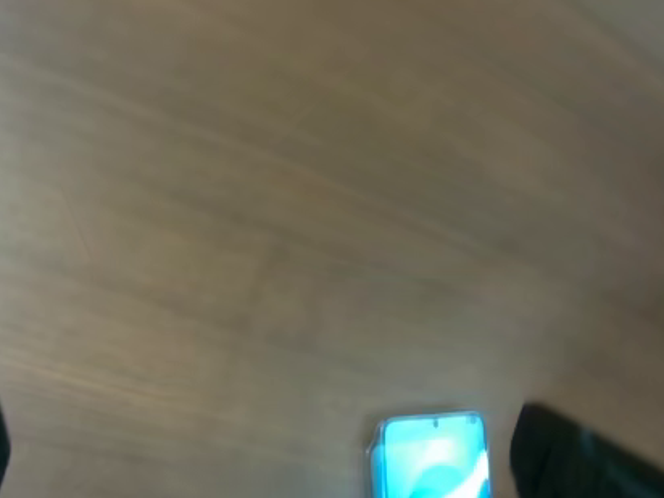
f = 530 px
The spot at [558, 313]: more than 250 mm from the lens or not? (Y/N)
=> Y
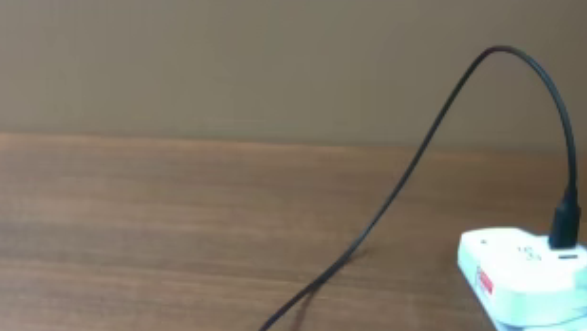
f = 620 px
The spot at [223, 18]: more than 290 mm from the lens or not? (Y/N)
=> Y
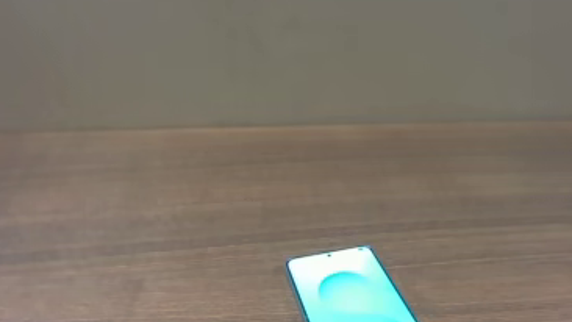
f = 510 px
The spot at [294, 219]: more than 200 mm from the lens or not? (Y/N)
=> Y
